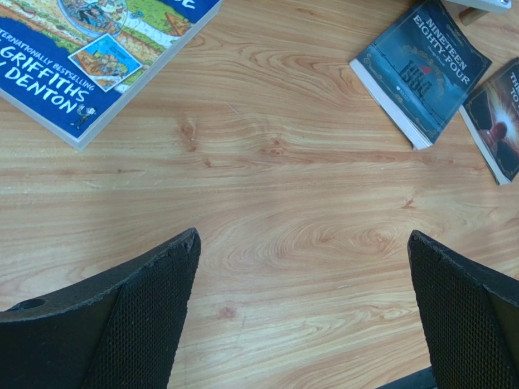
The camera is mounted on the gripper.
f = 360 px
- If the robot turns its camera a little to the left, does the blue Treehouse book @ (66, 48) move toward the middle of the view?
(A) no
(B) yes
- B
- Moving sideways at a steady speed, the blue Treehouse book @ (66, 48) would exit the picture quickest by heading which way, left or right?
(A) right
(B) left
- B
